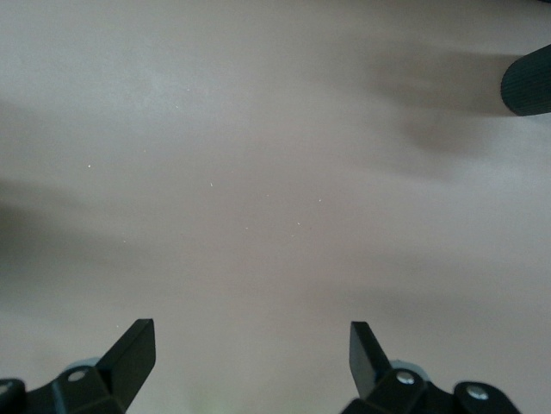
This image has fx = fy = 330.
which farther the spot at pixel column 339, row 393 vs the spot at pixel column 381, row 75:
The spot at pixel column 339, row 393.
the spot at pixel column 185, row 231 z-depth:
23.8in.
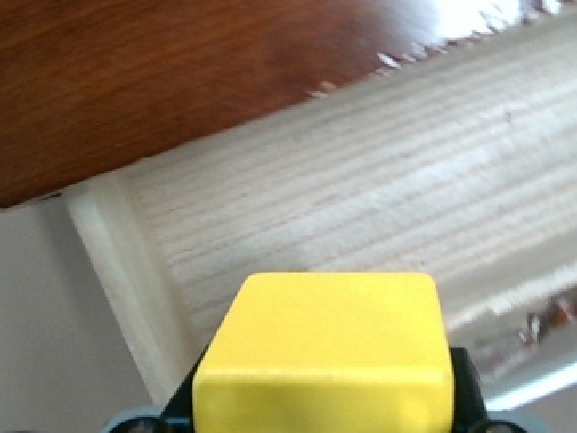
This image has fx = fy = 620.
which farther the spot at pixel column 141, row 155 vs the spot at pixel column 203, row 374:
The spot at pixel column 141, row 155.
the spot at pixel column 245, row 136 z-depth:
11.1in.
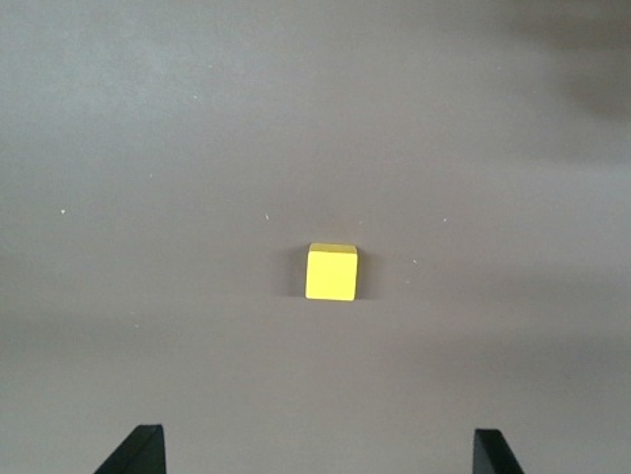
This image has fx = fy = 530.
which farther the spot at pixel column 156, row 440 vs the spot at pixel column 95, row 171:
The spot at pixel column 95, row 171.
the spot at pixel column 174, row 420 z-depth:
24.7in.
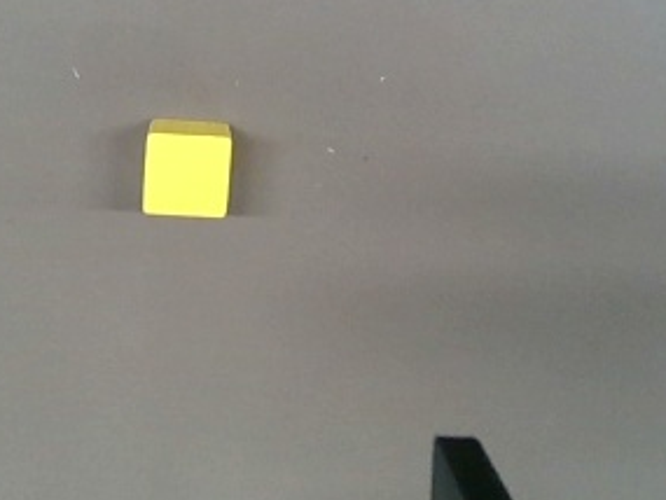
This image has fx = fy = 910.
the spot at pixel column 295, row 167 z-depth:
22.9in.
